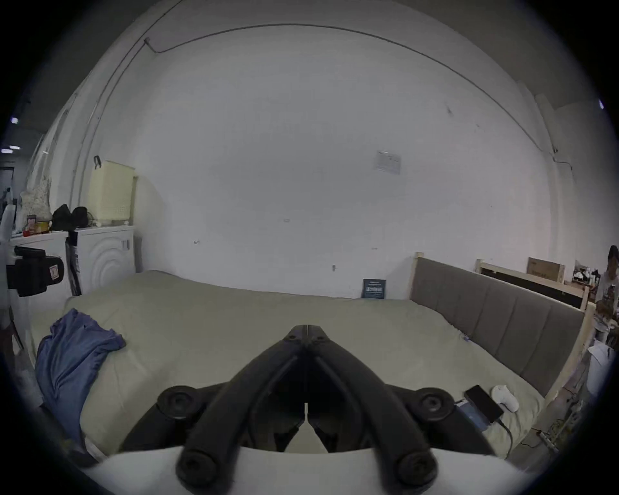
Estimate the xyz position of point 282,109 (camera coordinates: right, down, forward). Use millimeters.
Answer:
(-195, -1013, 1082)

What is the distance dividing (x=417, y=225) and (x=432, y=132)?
0.855 meters

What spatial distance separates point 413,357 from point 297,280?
2.768ft

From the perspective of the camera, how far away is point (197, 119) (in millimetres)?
1057

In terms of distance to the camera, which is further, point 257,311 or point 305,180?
point 305,180

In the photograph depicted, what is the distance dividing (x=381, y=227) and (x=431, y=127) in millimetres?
1056

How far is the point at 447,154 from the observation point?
3.779 ft

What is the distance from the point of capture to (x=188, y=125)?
1.058m

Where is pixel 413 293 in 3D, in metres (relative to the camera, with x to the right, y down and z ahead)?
(0.717, 0.317, 1.113)

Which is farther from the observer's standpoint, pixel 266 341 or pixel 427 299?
pixel 427 299

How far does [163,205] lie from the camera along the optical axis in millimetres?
1120

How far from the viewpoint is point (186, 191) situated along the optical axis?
1120mm

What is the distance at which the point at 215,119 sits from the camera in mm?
1068

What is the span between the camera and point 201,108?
3.432ft

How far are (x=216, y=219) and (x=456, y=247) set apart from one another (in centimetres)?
189.5

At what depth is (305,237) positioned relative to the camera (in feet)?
3.870

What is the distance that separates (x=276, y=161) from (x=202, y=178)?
0.551 m

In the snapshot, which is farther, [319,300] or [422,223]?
[422,223]

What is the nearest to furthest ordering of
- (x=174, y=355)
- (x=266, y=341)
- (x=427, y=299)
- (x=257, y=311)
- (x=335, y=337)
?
1. (x=174, y=355)
2. (x=266, y=341)
3. (x=335, y=337)
4. (x=257, y=311)
5. (x=427, y=299)

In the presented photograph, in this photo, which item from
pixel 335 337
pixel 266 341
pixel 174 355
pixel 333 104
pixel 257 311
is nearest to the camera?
pixel 174 355

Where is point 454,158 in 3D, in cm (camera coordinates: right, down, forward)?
(128.3, -79.2, 115.7)

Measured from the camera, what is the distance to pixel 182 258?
116.4 cm

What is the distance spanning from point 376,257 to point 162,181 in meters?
1.751
